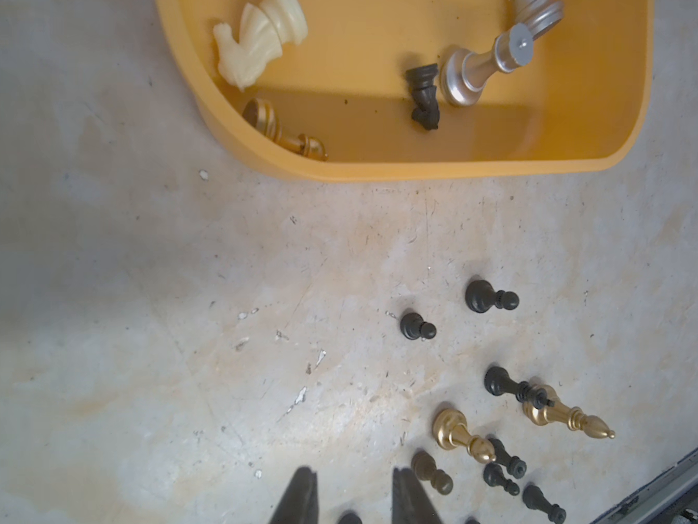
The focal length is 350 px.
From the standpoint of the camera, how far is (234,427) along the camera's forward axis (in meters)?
0.170

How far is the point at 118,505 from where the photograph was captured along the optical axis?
0.148 metres

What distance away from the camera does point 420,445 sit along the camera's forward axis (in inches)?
8.76

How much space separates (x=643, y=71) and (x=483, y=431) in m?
0.226

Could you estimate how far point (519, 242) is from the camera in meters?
0.254

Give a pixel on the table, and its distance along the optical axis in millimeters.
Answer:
[49, 330], 136 millimeters

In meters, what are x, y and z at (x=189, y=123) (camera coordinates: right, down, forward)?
(-0.071, -0.057, 0.157)

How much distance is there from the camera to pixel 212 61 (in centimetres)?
15.7

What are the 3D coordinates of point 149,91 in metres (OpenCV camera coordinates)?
(-0.085, -0.067, 0.149)

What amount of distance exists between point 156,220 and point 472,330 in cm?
19.8

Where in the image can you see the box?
(373, 171)

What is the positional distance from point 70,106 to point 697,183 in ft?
1.692

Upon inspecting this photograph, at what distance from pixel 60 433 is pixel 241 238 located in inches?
4.18

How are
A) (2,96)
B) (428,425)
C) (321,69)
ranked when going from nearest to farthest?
(2,96) < (321,69) < (428,425)

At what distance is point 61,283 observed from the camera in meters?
0.138

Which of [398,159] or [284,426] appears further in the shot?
[398,159]

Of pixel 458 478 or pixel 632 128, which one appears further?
pixel 458 478

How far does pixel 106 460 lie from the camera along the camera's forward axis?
146 millimetres

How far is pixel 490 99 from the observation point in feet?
0.753
